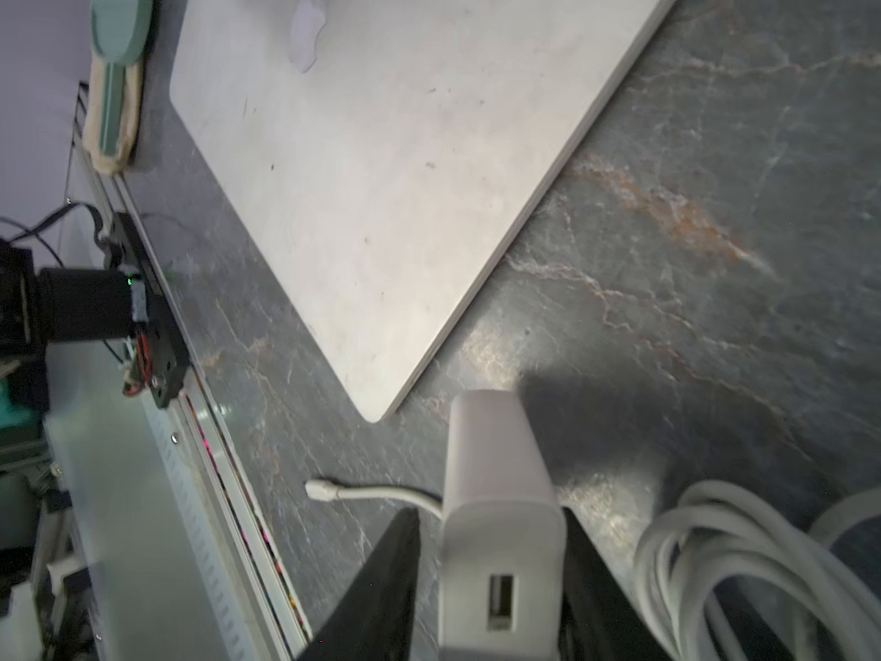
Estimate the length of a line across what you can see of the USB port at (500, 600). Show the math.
Actual span ≈ 1.0 cm
Opposite edges: (500, 630), (501, 574)
Span in the image = √((501 - 500)² + (630 - 574)²) = 56 px
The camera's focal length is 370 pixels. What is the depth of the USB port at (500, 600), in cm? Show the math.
Depth = focal length × actual span / span in the image = 370 × 1.0 / 56 = 6.6 cm
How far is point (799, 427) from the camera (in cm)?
9.7
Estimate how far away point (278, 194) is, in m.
0.20
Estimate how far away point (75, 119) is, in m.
0.47
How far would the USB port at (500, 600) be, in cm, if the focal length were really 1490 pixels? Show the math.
Depth = focal length × actual span / span in the image = 1490 × 1.0 / 56 = 26.6 cm
